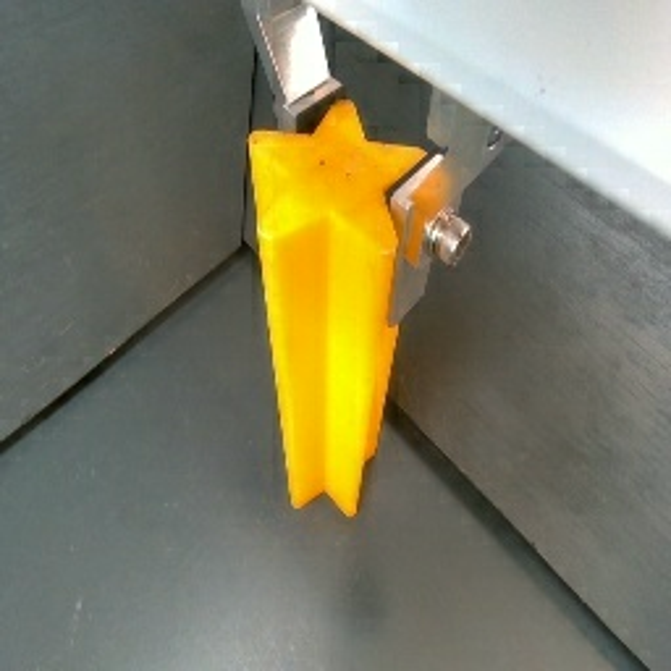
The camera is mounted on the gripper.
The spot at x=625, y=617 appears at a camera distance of 18.7 centimeters.
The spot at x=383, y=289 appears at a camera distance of 12.5 centimeters.
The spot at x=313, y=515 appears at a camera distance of 22.2 centimeters.
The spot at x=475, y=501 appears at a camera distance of 22.6 centimeters.
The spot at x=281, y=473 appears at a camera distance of 23.3 centimeters.
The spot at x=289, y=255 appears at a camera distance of 11.9 centimeters.
